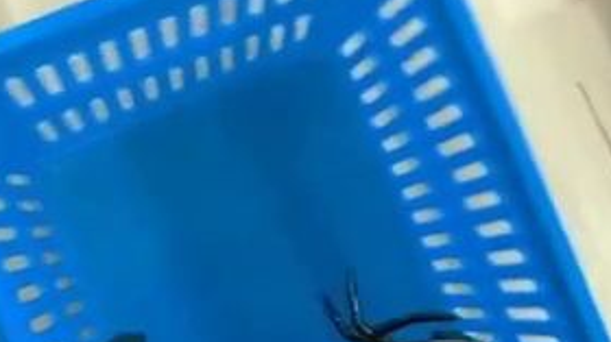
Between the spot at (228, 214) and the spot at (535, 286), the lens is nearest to the spot at (535, 286).
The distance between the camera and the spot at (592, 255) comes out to 216 mm.
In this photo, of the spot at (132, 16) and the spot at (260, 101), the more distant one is the spot at (260, 101).
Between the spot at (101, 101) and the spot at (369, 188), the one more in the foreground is the spot at (101, 101).
